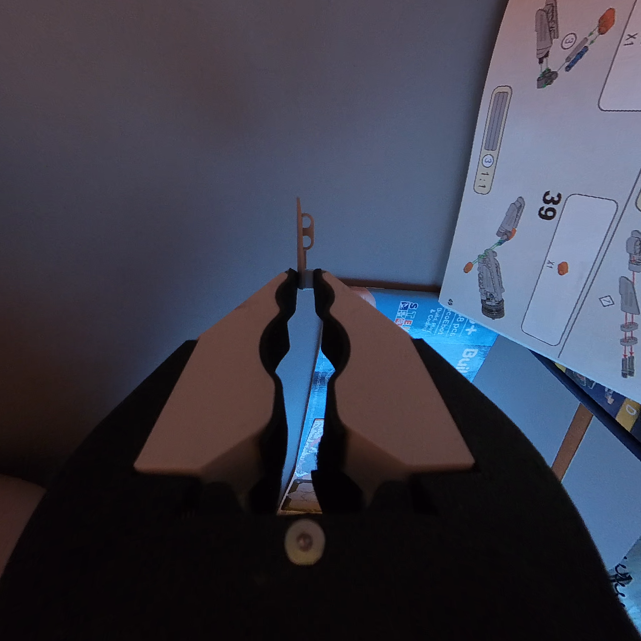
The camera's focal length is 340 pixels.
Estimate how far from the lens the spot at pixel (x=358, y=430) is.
7.2 centimeters
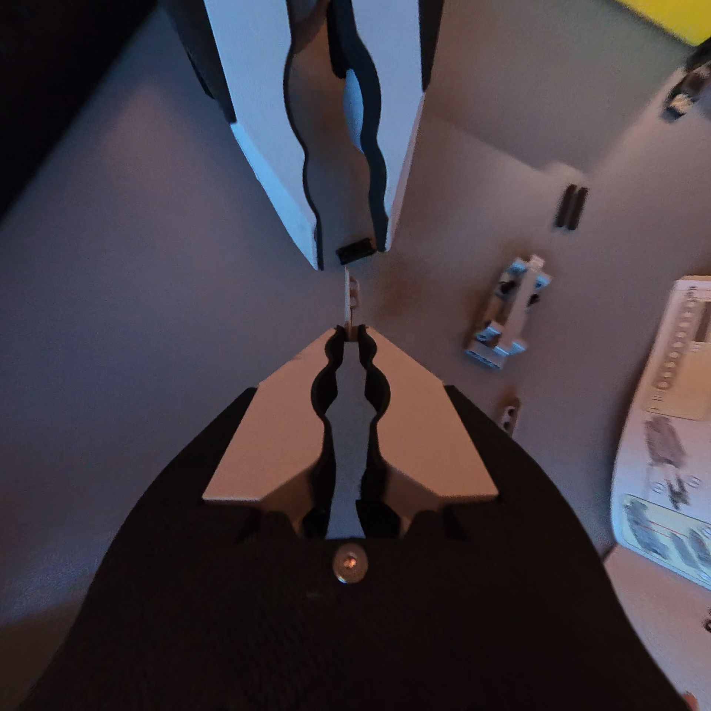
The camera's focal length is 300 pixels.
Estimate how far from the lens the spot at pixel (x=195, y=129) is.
17.5 centimeters
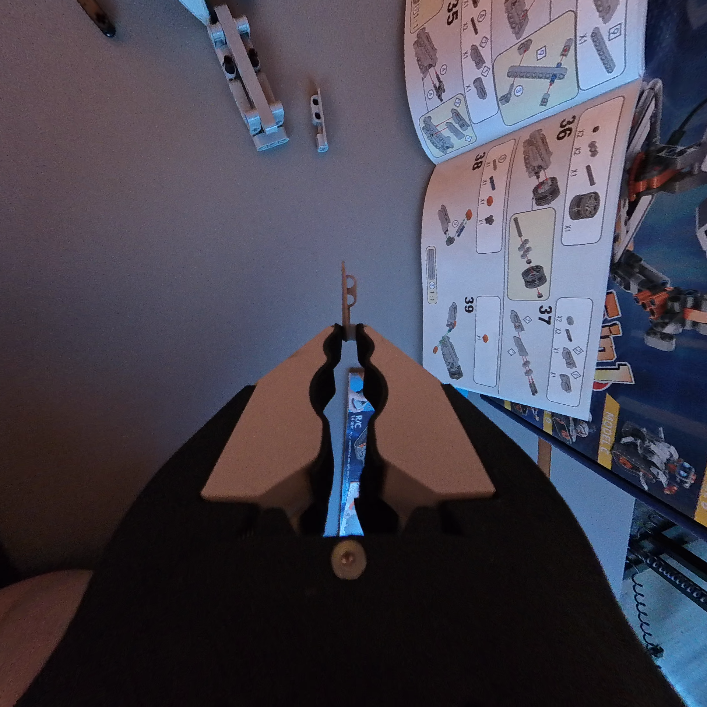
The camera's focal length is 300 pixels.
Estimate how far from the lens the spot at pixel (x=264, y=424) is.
8.1 centimeters
